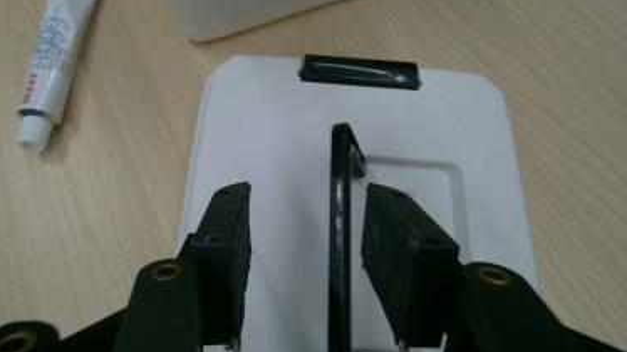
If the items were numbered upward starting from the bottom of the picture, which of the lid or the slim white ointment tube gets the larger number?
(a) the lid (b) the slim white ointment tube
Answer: b
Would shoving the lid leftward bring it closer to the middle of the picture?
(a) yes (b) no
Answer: b
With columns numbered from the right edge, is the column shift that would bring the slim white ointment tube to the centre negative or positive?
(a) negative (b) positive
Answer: a
